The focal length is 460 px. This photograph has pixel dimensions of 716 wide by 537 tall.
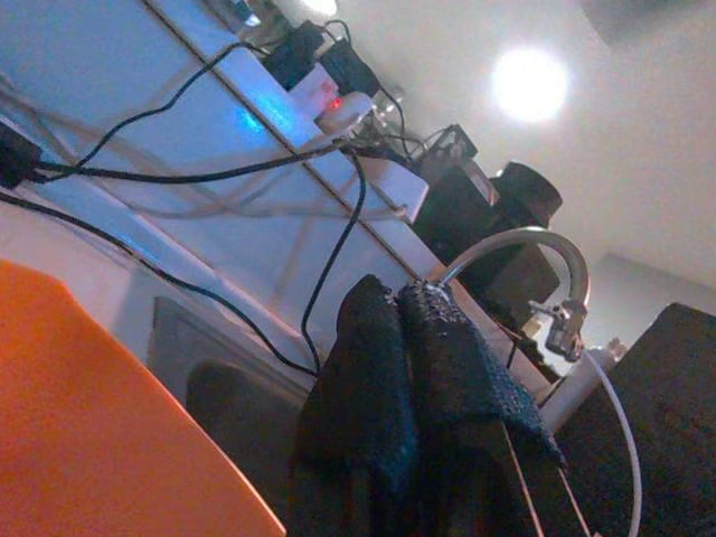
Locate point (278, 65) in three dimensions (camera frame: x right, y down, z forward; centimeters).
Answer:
(-9.9, -24.5, 52.2)

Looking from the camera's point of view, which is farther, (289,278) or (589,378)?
(589,378)

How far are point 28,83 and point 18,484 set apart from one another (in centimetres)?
39.2

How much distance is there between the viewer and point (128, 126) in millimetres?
436

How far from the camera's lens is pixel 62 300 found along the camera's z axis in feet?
0.584

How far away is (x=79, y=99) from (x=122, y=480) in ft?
1.281

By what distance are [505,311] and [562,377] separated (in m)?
0.139

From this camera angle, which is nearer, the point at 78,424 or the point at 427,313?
the point at 427,313

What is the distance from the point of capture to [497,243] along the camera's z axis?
55.8 cm

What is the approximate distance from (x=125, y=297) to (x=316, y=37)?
1.203 ft

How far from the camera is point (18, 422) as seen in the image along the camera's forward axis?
0.511 ft

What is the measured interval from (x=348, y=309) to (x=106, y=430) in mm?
139

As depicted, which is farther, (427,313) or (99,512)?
(99,512)

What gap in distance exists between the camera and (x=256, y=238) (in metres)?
0.536

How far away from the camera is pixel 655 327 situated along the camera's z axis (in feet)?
2.132

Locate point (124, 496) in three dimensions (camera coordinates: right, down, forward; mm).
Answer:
(-85, 80, 160)

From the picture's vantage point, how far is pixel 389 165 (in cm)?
52.8

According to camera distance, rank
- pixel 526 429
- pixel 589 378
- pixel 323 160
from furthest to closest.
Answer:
pixel 589 378, pixel 323 160, pixel 526 429

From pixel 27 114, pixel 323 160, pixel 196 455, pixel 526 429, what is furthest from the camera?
pixel 323 160

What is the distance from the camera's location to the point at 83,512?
0.501 feet

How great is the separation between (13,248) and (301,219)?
0.966 ft

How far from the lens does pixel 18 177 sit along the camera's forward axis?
0.384 m

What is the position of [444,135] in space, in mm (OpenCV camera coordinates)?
(158, -263, 851)
